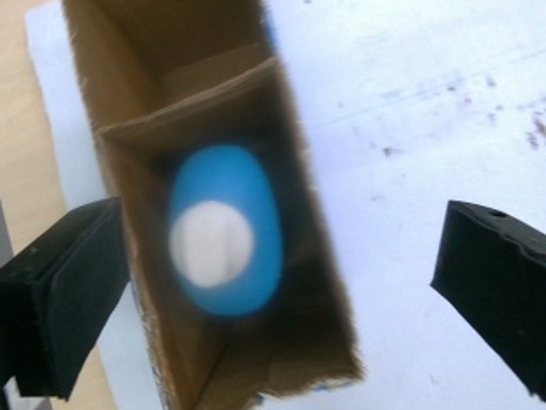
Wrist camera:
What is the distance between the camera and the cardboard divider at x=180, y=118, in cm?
19.4 cm.
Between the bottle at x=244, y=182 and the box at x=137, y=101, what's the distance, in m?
0.120 m.
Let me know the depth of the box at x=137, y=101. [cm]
25.4 cm.
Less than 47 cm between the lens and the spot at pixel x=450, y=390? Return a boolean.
True
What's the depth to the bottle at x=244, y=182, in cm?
18.8 cm.
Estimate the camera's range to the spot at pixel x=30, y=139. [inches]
14.7 in.
